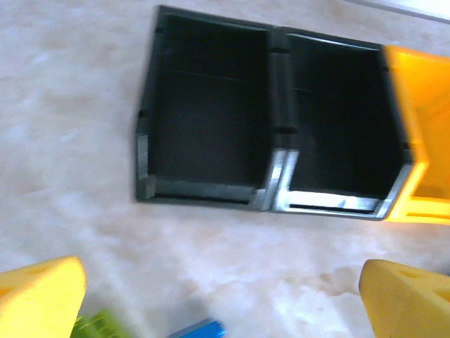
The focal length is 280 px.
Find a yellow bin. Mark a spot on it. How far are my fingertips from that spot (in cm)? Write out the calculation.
Where the fingertips would meet: at (222, 272), depth ≈ 9.4 cm
Yellow bin: at (420, 74), depth ≈ 32.1 cm
Ahead = object depth - fingertip depth = 32.1 - 9.4 = 22.7 cm
Right of the fingertips ≈ 23.5 cm
Down from the fingertips ≈ -14.8 cm
Total distance = √(ahead² + right² + down²) = √(22.7² + 23.5² + (-14.8)²) = 35.9 cm
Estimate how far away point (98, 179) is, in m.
0.268
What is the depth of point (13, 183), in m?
0.254
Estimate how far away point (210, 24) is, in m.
0.267
